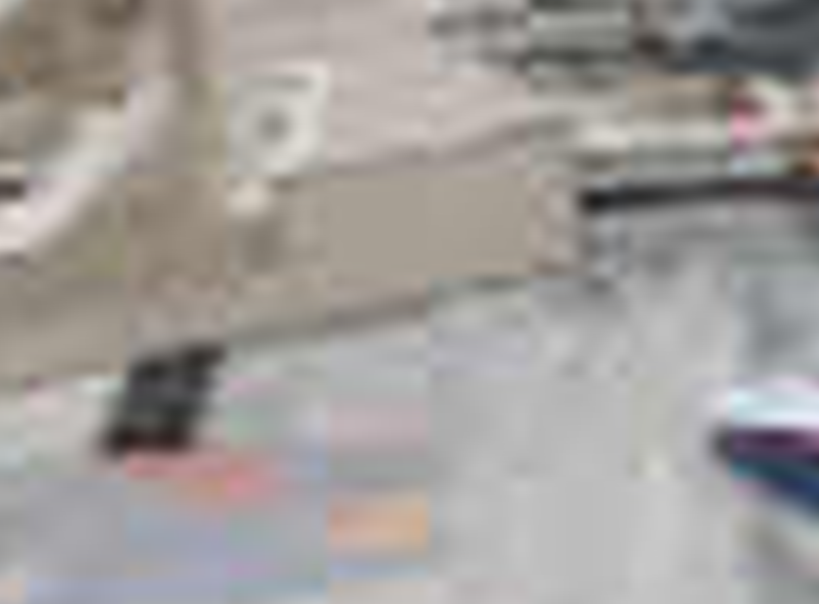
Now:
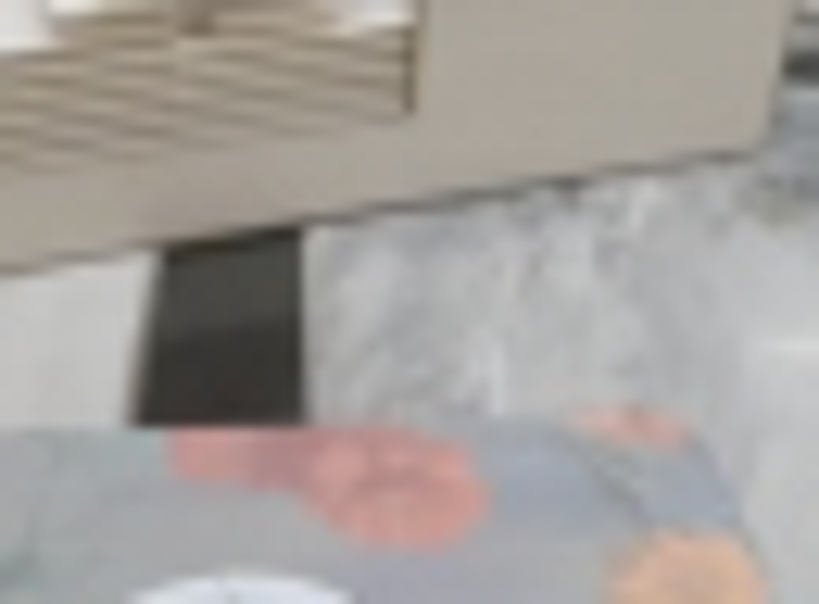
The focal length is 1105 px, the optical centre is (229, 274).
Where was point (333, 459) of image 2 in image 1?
[197, 468]
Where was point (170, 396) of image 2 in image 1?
[118, 441]
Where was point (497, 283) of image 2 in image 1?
[337, 369]
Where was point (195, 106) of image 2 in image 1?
[140, 273]
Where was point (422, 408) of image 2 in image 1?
[261, 440]
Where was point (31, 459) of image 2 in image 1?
[30, 474]
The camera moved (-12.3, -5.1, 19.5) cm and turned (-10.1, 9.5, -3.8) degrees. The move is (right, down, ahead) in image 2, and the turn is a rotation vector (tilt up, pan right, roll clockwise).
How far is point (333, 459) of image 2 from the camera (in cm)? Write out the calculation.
Same point in image 1: (197, 468)
Lens distortion: small
Without the rotation = (197, 468) rotated by (10.1, -9.5, 3.8) degrees = (6, 264)
Parallax in x = 6 − 333 = -327 px
Pixels from centre = 6 − 229 = -223 px
Depth = (focal length × move right − pixels from centre × move ahead) / parallax = (1105 × (-12.3) − (-223) × 19.5) / (-327) = (-13591.5 − (-4348.5)) / (-327) = -9243 / (-327) = 28.3 cm
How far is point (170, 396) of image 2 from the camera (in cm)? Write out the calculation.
Same point in image 1: (118, 441)
Lens distortion: small
Without the rotation = (118, 441) rotated by (10.1, -9.5, 3.8) degrees = (-75, 233)
Parallax in x = -75 − 170 = -245 px
Pixels from centre = -75 − 229 = -304 px
Depth = (focal length × move right − pixels from centre × move ahead) / parallax = (1105 × (-12.3) − (-304) × 19.5) / (-245) = (-13591.5 − (-5928)) / (-245) = -7663.5 / (-245) = 31.3 cm
